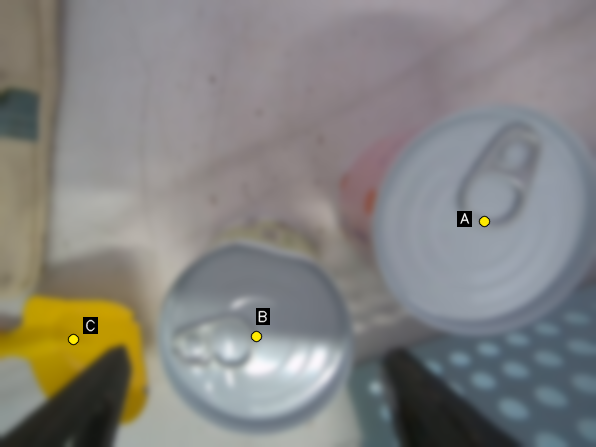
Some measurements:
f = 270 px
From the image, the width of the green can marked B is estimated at 0.074 metres.
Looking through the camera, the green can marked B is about 0.102 metres away.
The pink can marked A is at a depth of 0.092 metres.
